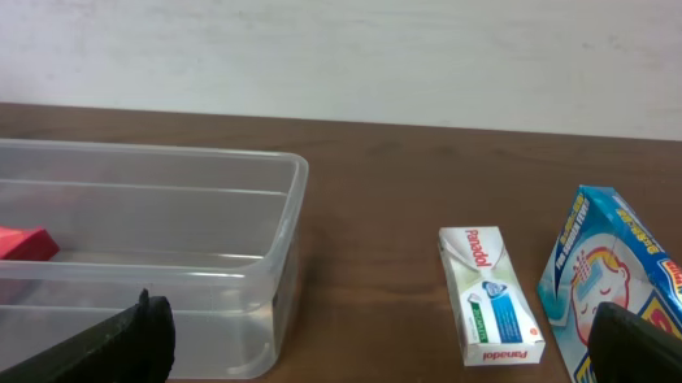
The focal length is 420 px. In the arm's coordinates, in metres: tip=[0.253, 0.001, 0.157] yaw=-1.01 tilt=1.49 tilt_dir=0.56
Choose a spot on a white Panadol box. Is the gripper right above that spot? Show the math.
White Panadol box: pixel (502, 338)
Going straight down, the gripper lands: below the image
Error right in the image: about 0.079 m
Error up in the image: about 0.122 m
Image right, in the arm's axes = (cos(yaw), sin(yaw)) = (cos(-1.01), sin(-1.01)) = (0.532, -0.847)
Image up, in the arm's axes = (-sin(yaw), cos(yaw)) = (0.847, 0.532)
Move = error right * image right + error up * image up = 0.079 * (0.532, -0.847) + 0.122 * (0.847, 0.532) = (0.145, -0.002) m
New position = tip + move = (0.253, 0.001) + (0.145, -0.002) = (0.398, -0.001) m
Length of the move = sqrt(0.145^2 + (-0.002)^2) = 0.145 m
Lined up (within 0.02 m)? 0.145 >= 0.02, so no
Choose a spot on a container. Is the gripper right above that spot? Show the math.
Container: pixel (169, 220)
Going straight down, the gripper lands: below the image
Error right in the image: about -0.170 m
Error up in the image: about 0.213 m
Image right, in the arm's axes = (cos(yaw), sin(yaw)) = (cos(-1.01), sin(-1.01)) = (0.532, -0.847)
Image up, in the arm's axes = (-sin(yaw), cos(yaw)) = (0.847, 0.532)
Move = error right * image right + error up * image up = -0.170 * (0.532, -0.847) + 0.213 * (0.847, 0.532) = (0.090, 0.257) m
New position = tip + move = (0.253, 0.001) + (0.090, 0.257) = (0.343, 0.258) m
Length of the move = sqrt(0.090^2 + 0.257^2) = 0.272 m
Lined up (within 0.02 m)? 0.272 >= 0.02, so no
